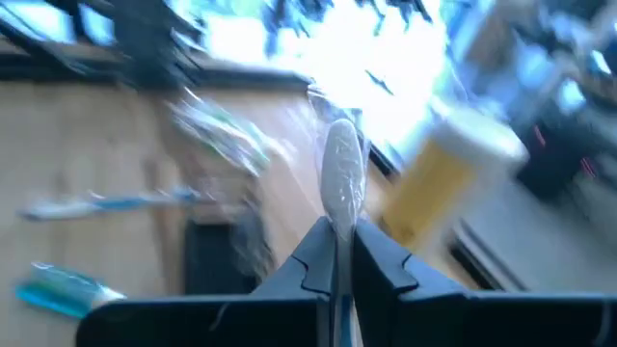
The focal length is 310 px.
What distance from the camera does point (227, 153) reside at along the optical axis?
0.517 metres

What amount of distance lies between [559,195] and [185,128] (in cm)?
287.2

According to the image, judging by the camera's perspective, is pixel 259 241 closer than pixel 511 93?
Yes

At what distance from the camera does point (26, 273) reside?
0.294m

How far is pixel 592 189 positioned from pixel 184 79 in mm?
2979

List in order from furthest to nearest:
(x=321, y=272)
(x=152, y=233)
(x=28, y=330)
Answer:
1. (x=152, y=233)
2. (x=28, y=330)
3. (x=321, y=272)

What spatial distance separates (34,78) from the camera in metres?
0.504

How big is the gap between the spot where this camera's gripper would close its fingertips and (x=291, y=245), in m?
0.318

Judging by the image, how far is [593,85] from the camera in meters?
2.398

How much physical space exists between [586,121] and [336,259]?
3.254m

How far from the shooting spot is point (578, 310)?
1.37 inches

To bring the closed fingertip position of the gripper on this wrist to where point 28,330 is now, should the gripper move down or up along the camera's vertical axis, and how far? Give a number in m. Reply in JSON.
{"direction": "down", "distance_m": 0.115}

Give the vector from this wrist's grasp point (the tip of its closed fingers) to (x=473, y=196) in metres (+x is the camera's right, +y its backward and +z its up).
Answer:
(0.170, -0.243, -0.008)

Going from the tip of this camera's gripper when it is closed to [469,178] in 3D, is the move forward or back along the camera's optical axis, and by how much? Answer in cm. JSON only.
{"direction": "forward", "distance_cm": 23.3}

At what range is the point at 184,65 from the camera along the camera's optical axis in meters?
0.624

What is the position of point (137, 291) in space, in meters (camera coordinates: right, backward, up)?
(-0.179, -0.311, -0.120)

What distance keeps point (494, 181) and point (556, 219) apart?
2480mm

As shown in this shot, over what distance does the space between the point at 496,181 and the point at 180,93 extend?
0.563 m

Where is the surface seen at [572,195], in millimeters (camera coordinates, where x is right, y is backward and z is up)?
(2030, -2434, -178)

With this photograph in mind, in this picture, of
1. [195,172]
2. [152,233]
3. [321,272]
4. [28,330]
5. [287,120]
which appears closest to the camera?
[321,272]

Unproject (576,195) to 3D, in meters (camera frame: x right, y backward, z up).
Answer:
(2.065, -2.430, -0.178)

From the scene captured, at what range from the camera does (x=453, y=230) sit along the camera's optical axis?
1.283 ft

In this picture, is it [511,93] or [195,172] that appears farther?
[511,93]

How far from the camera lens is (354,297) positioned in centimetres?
8.9

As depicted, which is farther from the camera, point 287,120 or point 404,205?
point 287,120

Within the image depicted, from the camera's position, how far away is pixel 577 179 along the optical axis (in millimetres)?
2354

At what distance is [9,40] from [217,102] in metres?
0.331
